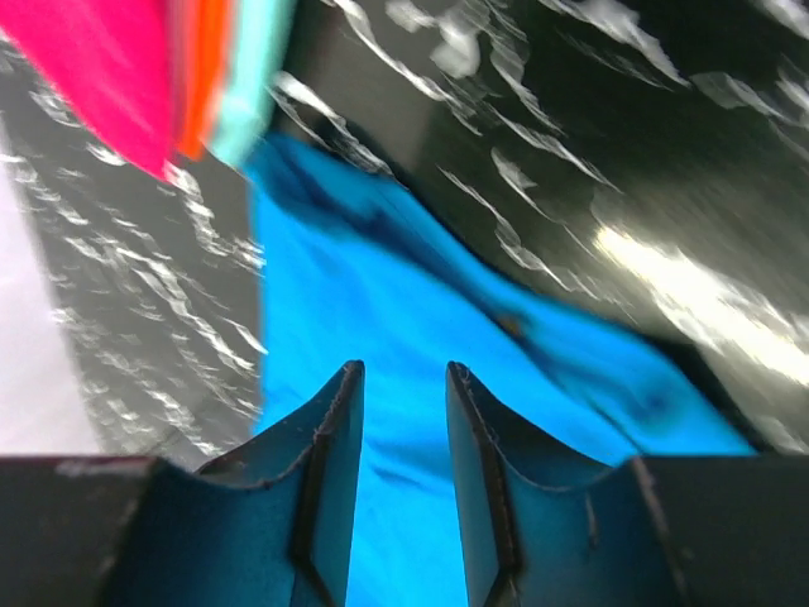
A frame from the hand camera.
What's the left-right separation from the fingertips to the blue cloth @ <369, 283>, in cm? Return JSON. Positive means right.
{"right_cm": -1.8}
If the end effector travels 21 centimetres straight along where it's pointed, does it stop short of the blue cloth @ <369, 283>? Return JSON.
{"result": false}
